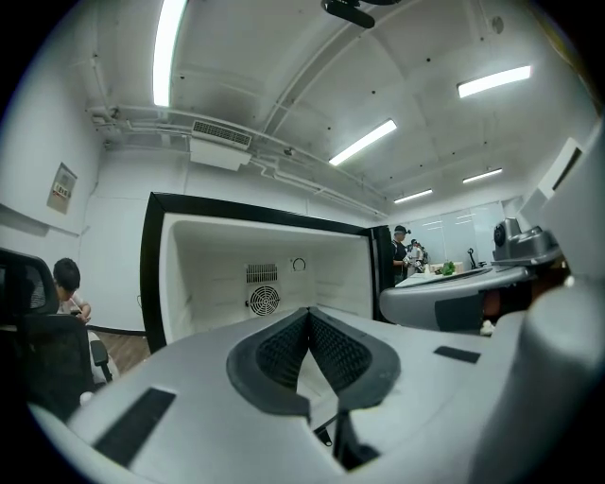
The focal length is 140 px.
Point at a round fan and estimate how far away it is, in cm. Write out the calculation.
Pixel: (263, 300)
Opposite edges: (250, 301), (279, 301)
Size in pixels = 279 − 250 = 29 px
Real size ≈ 7.7 cm
Depth = focal length × real size / size in pixels = 140 × 7.7 / 29 = 37.2 cm
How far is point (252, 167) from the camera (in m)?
2.702
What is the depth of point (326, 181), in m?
3.443
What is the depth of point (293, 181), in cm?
280.4
